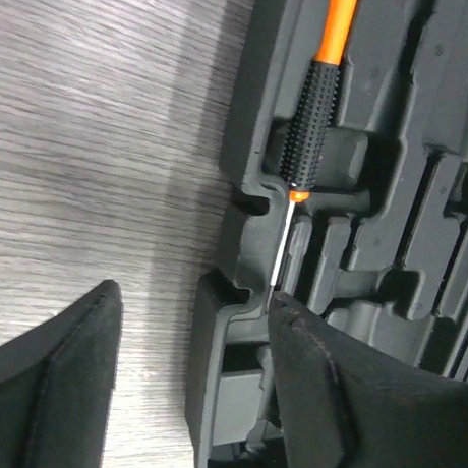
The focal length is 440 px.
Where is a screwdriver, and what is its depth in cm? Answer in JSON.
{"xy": [305, 133], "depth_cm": 14.7}
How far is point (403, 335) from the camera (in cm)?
21.4
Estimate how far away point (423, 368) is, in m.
0.230
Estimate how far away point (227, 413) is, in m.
0.179
